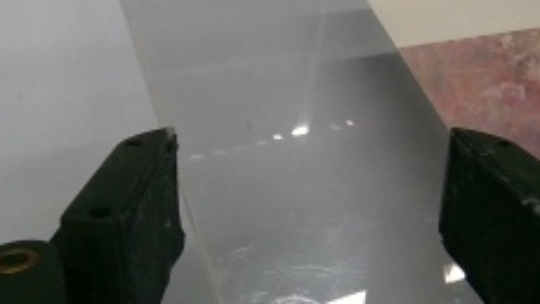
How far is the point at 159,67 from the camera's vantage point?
0.15m

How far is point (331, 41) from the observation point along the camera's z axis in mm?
173

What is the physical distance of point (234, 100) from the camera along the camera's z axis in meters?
0.15

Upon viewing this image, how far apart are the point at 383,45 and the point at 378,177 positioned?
50 millimetres

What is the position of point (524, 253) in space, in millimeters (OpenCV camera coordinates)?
(39, 16, 77)

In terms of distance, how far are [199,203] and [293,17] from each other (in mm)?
74

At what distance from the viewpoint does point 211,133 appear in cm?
14.8

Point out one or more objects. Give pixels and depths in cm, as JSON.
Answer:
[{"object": "sheet", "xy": [286, 62], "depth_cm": 16.5}]

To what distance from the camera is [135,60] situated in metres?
0.15

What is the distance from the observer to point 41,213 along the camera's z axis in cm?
12.7

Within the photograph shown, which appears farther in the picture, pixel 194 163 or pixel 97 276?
pixel 194 163

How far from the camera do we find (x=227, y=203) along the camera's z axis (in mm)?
140

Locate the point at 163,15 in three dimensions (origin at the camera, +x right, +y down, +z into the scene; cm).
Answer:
(-3.3, -4.2, 16.0)

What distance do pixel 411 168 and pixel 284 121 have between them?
4.3 cm

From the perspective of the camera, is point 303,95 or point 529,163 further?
point 303,95

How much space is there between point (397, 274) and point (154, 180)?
3.43 inches

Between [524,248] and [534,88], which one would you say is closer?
[524,248]

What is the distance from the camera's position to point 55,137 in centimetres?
13.6
